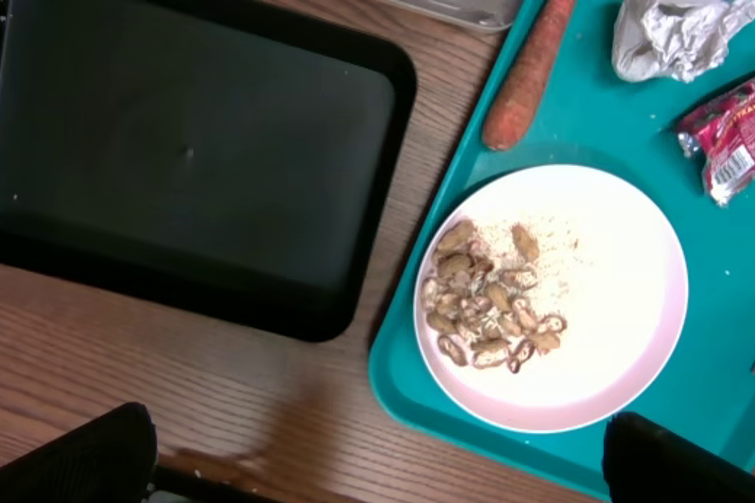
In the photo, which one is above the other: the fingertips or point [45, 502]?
the fingertips
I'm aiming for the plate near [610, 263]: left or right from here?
right
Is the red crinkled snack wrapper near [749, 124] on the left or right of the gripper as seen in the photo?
right
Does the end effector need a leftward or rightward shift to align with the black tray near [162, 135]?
left
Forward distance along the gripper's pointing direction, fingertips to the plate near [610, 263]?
around 223 millimeters
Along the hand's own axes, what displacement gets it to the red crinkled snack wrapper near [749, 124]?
232 millimeters right; 22 millimeters up; 232 millimeters forward
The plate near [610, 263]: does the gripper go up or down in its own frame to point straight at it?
down
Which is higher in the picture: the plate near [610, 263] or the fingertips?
the plate near [610, 263]
